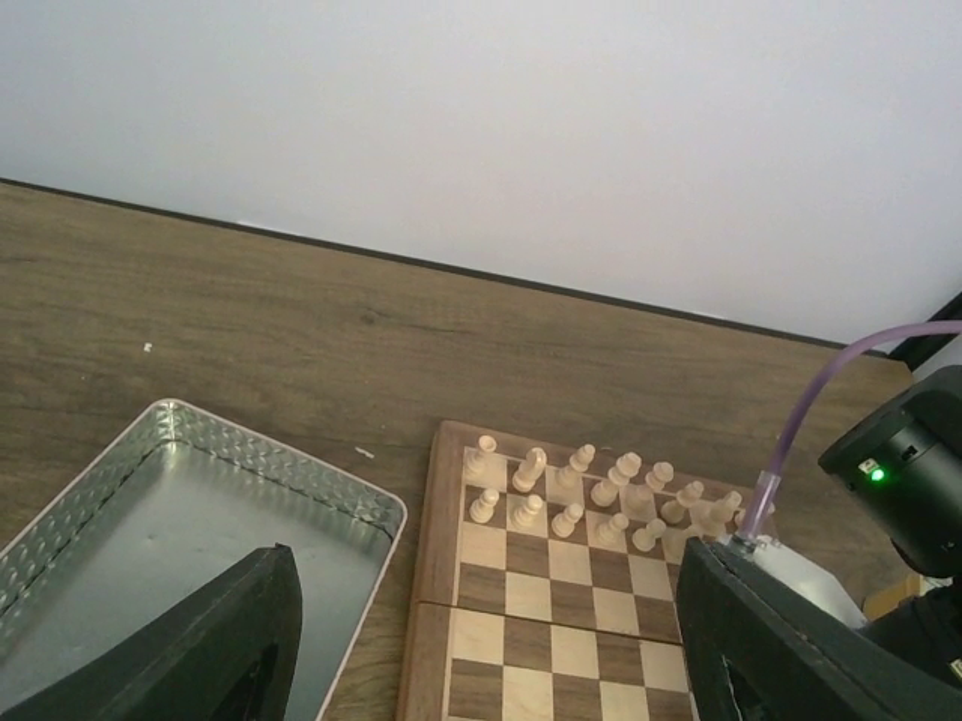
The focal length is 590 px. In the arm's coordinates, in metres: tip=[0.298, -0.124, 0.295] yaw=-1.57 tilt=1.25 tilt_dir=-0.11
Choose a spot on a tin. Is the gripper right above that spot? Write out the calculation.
Tin: at (152, 509)
Spot straight below the gripper: below the picture
Gap right in the picture ≈ -0.129 m
Gap up in the picture ≈ 0.154 m
Picture right, in the arm's axes = (cos(yaw), sin(yaw)) = (cos(-1.57), sin(-1.57)) = (0.001, -1.000)
Picture up, in the arm's axes = (-sin(yaw), cos(yaw)) = (1.000, 0.001)
Move = gap right · picture right + gap up · picture up = -0.129 · (0.001, -1.000) + 0.154 · (1.000, 0.001) = (0.154, 0.129) m
Goal = tip + move = (0.298, -0.124) + (0.154, 0.129) = (0.452, 0.005) m
Length of the move = √(0.154² + 0.129²) = 0.201 m
Lined up (within 0.02 m)? 0.201 ≥ 0.02, so no
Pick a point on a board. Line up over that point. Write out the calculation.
Board: at (570, 601)
Spot straight below the gripper: below the picture
Gap right in the picture ≈ 0.139 m
Gap up in the picture ≈ 0.122 m
Picture right, in the arm's axes = (cos(yaw), sin(yaw)) = (cos(-1.57), sin(-1.57)) = (0.001, -1.000)
Picture up, in the arm's axes = (-sin(yaw), cos(yaw)) = (1.000, 0.001)
Move = gap right · picture right + gap up · picture up = 0.139 · (0.001, -1.000) + 0.122 · (1.000, 0.001) = (0.122, -0.139) m
Goal = tip + move = (0.298, -0.124) + (0.122, -0.139) = (0.420, -0.263) m
Length of the move = √(0.122² + (-0.139)²) = 0.185 m
Lined up before the move (within 0.02 m)? 0.185 ≥ 0.02, so no
